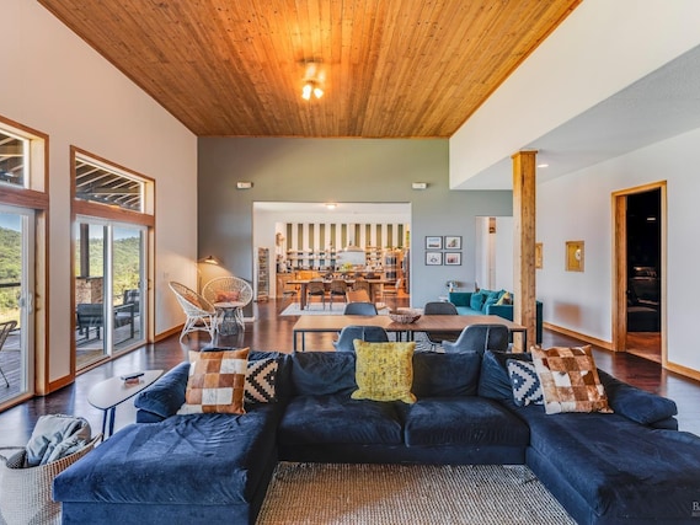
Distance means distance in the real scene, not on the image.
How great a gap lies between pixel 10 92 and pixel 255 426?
3.85m

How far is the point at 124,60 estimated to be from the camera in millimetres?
5237

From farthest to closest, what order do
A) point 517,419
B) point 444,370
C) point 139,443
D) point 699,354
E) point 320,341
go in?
point 320,341 > point 699,354 > point 444,370 > point 517,419 > point 139,443

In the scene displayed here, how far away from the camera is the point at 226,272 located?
28.7 feet

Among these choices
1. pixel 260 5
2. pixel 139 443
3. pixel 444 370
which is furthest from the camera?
pixel 260 5

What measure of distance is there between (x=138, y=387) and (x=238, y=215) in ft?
20.5

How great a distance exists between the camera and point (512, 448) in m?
2.65

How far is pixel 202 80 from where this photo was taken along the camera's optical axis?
5.82 m

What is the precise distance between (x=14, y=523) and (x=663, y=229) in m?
7.05

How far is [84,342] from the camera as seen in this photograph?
535cm

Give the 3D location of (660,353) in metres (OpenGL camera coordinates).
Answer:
(4.70, -1.38, -6.18)

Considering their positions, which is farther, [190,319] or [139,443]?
[190,319]

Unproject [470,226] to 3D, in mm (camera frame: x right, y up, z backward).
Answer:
(2668, 792, -8939)

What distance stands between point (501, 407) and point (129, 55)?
19.1 feet

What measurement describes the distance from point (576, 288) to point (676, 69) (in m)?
4.82

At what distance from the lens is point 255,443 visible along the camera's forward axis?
226cm

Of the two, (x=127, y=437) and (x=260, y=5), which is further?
(x=260, y=5)

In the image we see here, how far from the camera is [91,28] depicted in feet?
14.7

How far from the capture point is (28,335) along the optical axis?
404 centimetres

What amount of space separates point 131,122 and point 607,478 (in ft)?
22.1

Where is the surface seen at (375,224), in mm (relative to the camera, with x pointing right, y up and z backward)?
(1049, 1564, -16431)

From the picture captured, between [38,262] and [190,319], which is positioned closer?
[38,262]

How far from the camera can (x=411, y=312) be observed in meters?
4.98
